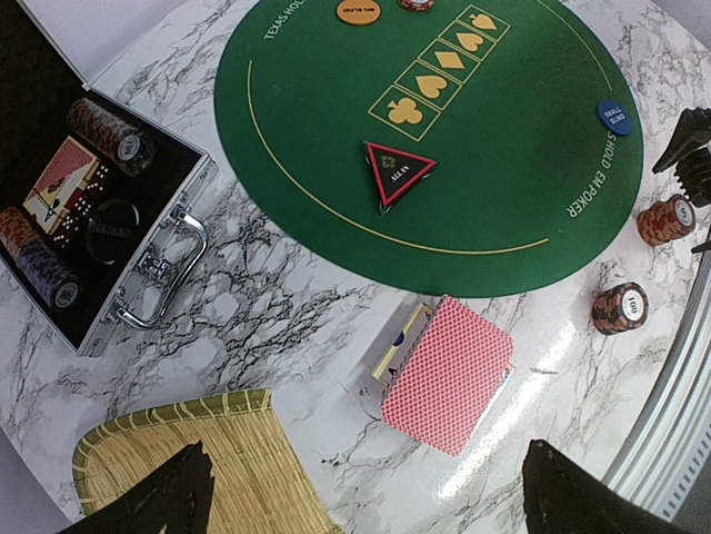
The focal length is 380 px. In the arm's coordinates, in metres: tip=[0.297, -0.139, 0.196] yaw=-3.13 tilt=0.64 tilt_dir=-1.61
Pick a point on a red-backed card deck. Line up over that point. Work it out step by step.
Red-backed card deck: pixel (436, 401)
Spot straight below the gripper: (359, 396)
Error right in the picture ≈ 0.052 m
Error up in the picture ≈ -0.002 m
Picture right, in the arm's axes = (cos(yaw), sin(yaw)) = (cos(-3.13), sin(-3.13)) = (-1.000, -0.012)
Picture up, in the arm's axes = (-sin(yaw), cos(yaw)) = (0.012, -1.000)
Move = error right * picture right + error up * picture up = 0.052 * (-1.000, -0.012) + (-0.002) * (0.012, -1.000) = (-0.052, 0.001) m
Target = tip + move = (0.297, -0.139) + (-0.052, 0.001) = (0.245, -0.138) m
Distance to move = sqrt((-0.052)^2 + 0.001^2) = 0.052 m
Lined up before the move (within 0.02 m)? 0.052 >= 0.02, so no
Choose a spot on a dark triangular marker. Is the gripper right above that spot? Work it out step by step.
Dark triangular marker: pixel (398, 169)
Spot straight below the gripper: (359, 396)
Error right in the picture ≈ 0.035 m
Error up in the picture ≈ 0.181 m
Picture right, in the arm's axes = (cos(yaw), sin(yaw)) = (cos(-3.13), sin(-3.13)) = (-1.000, -0.012)
Picture up, in the arm's axes = (-sin(yaw), cos(yaw)) = (0.012, -1.000)
Move = error right * picture right + error up * picture up = 0.035 * (-1.000, -0.012) + 0.181 * (0.012, -1.000) = (-0.033, -0.181) m
Target = tip + move = (0.297, -0.139) + (-0.033, -0.181) = (0.264, -0.320) m
Distance to move = sqrt((-0.033)^2 + (-0.181)^2) = 0.184 m
Lined up (within 0.02 m)? 0.184 >= 0.02, so no
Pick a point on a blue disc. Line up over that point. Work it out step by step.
Blue disc: pixel (616, 119)
Spot straight below the gripper: (359, 396)
Error right in the picture ≈ 0.292 m
Error up in the picture ≈ 0.267 m
Picture right, in the arm's axes = (cos(yaw), sin(yaw)) = (cos(-3.13), sin(-3.13)) = (-1.000, -0.012)
Picture up, in the arm's axes = (-sin(yaw), cos(yaw)) = (0.012, -1.000)
Move = error right * picture right + error up * picture up = 0.292 * (-1.000, -0.012) + 0.267 * (0.012, -1.000) = (-0.289, -0.271) m
Target = tip + move = (0.297, -0.139) + (-0.289, -0.271) = (0.008, -0.410) m
Distance to move = sqrt((-0.289)^2 + (-0.271)^2) = 0.396 m
Lined up before the move (within 0.02 m)? 0.396 >= 0.02, so no
